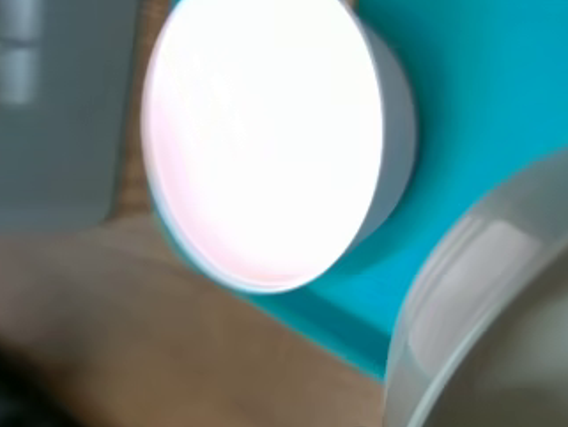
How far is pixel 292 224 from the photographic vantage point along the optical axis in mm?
240

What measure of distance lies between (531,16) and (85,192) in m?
0.261

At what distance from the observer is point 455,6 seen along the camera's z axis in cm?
21.1

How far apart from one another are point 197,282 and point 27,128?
11.4 cm

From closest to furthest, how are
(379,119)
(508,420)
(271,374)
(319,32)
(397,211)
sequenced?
(508,420), (379,119), (319,32), (397,211), (271,374)

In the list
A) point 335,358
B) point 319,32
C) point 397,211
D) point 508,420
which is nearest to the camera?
point 508,420

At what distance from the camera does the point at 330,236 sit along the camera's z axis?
22.3 centimetres

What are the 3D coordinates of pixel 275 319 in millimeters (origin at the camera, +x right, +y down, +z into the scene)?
(-3, 54, 293)

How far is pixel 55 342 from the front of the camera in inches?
16.99

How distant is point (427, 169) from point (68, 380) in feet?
1.051

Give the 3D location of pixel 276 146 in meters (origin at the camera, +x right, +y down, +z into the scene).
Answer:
(-0.002, -0.028, 0.247)

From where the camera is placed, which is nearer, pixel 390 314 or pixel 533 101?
pixel 533 101

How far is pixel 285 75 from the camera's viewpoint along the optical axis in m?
0.233

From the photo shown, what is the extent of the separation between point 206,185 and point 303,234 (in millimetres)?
54

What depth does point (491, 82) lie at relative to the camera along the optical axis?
8.07 inches

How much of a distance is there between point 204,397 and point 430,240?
0.582 feet

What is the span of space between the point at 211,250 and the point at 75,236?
7.18 inches

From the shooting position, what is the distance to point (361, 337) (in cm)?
25.0

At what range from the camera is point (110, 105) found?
342mm

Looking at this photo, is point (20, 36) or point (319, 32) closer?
point (319, 32)

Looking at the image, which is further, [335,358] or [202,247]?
[335,358]

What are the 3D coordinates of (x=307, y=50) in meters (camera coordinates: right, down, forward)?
(0.010, -0.060, 0.219)

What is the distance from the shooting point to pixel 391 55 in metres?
0.220
